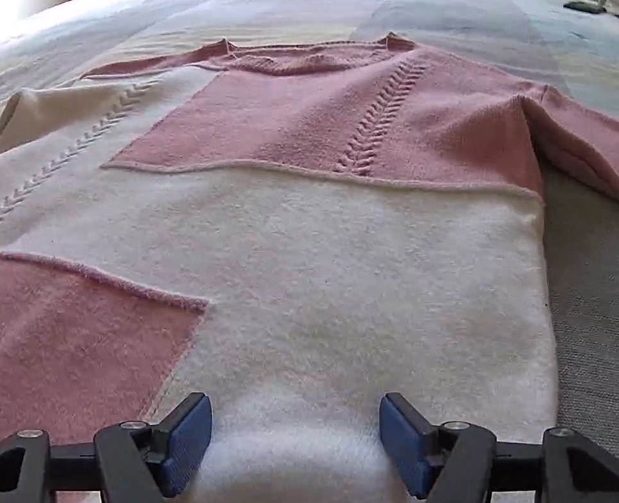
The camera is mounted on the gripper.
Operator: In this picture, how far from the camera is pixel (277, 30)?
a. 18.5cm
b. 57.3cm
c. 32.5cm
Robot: b
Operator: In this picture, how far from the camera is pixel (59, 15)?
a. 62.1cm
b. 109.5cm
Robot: b
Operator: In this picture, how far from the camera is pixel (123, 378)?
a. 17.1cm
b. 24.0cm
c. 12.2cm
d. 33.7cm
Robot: a
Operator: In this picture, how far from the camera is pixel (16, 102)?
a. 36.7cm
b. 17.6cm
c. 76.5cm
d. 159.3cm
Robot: a
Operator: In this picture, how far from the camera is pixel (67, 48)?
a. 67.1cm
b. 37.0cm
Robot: a
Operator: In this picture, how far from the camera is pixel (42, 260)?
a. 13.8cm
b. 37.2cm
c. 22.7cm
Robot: c
